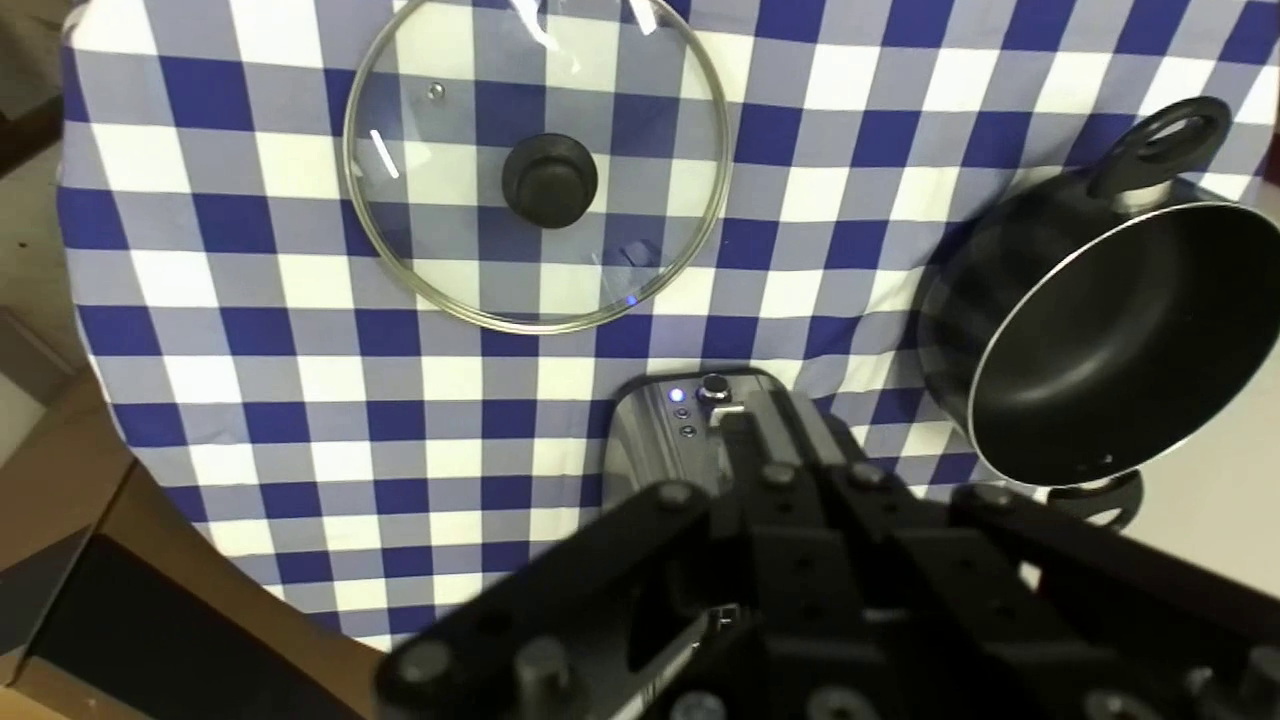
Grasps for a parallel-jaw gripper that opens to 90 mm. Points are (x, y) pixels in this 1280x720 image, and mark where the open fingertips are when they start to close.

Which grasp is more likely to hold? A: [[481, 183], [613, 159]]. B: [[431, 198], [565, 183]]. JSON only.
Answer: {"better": "A", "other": "finger_hits_object"}

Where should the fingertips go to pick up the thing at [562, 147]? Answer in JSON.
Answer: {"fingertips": [[485, 183], [611, 164]]}

